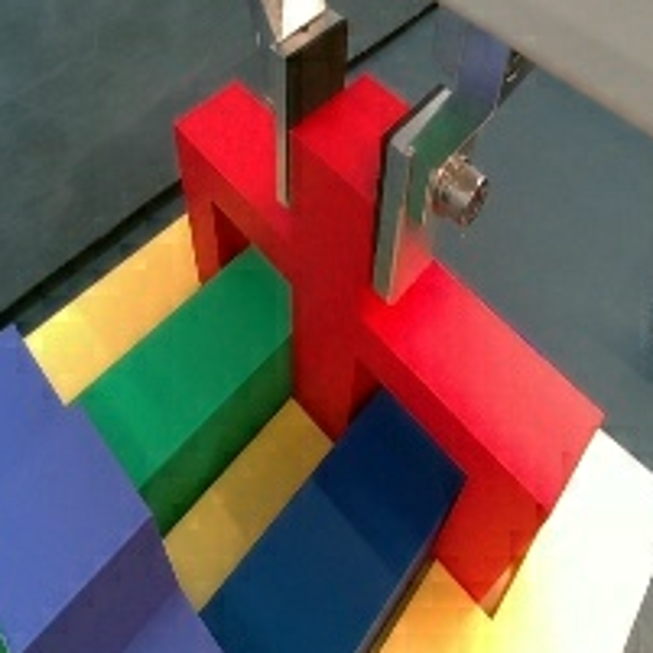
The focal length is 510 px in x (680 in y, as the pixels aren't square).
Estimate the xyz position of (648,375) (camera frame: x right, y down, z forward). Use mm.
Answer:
(182, 21, 289)

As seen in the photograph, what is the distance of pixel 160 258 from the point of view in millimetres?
242

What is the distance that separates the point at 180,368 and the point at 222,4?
25.7 cm

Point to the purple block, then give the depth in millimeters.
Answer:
(69, 540), 103 millimeters

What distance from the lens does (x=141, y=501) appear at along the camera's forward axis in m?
0.11

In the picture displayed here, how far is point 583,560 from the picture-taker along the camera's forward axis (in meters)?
0.18

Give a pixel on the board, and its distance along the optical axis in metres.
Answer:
(635, 573), 0.179 metres

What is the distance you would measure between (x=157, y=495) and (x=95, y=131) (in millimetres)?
213

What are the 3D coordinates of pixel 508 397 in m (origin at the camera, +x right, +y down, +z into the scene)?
(0.049, 0.015, 0.138)

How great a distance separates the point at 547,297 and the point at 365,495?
20.5 cm

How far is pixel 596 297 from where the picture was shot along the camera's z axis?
0.32 metres

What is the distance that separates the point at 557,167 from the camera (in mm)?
380

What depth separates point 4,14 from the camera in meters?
0.28

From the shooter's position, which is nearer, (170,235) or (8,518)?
(8,518)

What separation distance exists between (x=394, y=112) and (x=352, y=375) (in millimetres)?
64

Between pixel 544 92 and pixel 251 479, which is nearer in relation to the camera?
pixel 251 479

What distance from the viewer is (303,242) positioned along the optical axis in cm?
15.5

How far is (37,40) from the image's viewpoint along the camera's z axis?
0.29 meters

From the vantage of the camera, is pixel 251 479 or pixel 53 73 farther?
pixel 53 73

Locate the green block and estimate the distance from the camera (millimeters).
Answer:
[157,430], 167 millimeters
